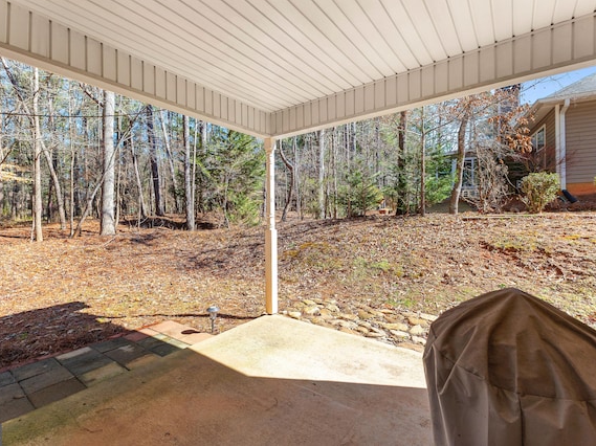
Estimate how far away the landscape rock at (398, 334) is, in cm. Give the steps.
Endpoints: (389, 332), (409, 336)
Physical size ≈ 23.5 cm
Apparent size = √((409 − 389)² + (336 − 332)²) = 20 px
Focal length ≈ 310 px
Distance = focal length × physical size ÷ apparent size = 310 × 23.5 ÷ 20 = 364.2 cm
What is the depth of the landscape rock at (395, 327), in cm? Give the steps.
Endpoints: (383, 325), (408, 328)
Physical size ≈ 30.4 cm
Apparent size = √((408 − 383)² + (328 − 325)²) = 25 px
Distance = focal length × physical size ÷ apparent size = 310 × 30.4 ÷ 25 = 377.0 cm
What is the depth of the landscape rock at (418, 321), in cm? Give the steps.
Endpoints: (407, 320), (427, 322)
Physical size ≈ 25.0 cm
Apparent size = √((427 − 407)² + (322 − 320)²) = 20 px
Distance = focal length × physical size ÷ apparent size = 310 × 25.0 ÷ 20 = 387.5 cm
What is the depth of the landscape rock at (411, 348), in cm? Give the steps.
Endpoints: (396, 345), (423, 350)
Physical size ≈ 28.2 cm
Apparent size = √((423 − 396)² + (350 − 345)²) = 27 px
Distance = focal length × physical size ÷ apparent size = 310 × 28.2 ÷ 27 = 323.8 cm
